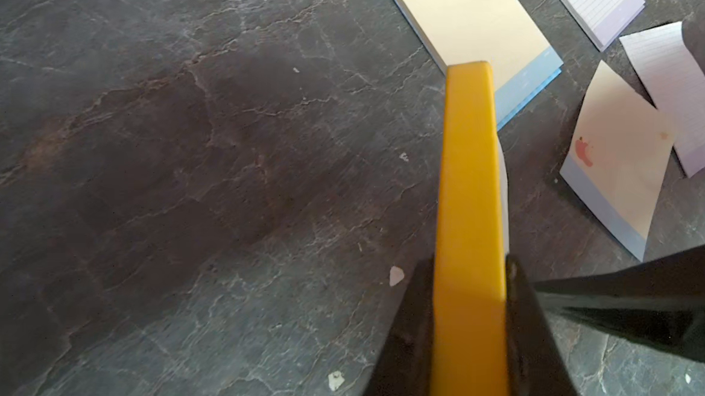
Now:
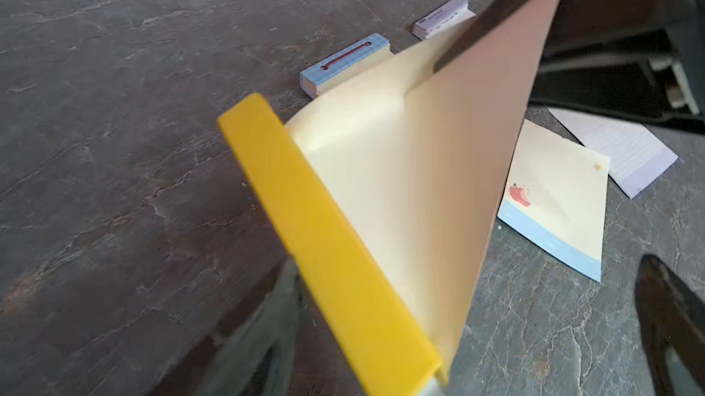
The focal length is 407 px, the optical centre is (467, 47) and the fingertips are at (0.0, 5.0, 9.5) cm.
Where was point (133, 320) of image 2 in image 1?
[171, 207]
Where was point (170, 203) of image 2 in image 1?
[213, 75]
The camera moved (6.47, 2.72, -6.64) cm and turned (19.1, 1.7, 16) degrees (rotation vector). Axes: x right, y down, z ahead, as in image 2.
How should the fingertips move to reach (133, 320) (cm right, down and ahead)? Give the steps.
Match in image 1: (171, 207)
Lens distortion: small
Corrected for the turn = (171, 207) rotated by (-19.1, -1.7, -16) degrees = (162, 513)
Parallax in y = 513 - 320 = 193 px
Pixels from centre = 513 - 47 = 466 px
Depth = (focal length × move down - pixels from centre × move ahead) / parallax = (407 × 2.72 - 466 × (-6.64)) / 193 = (1107.04 - (-3094.24)) / 193 = 4201.28 / 193 = 21.8 cm
Right of the camera ≈ -17.9 cm
Down from the camera ≈ 13.7 cm
From the fingertips = (right, down, depth) - fingertips = (-17.9, 13.7, 21.8) - (0.0, 5.0, 9.5) = (-17.9, 8.7, 12.3) cm
Would the fingertips close on that exact spot? no
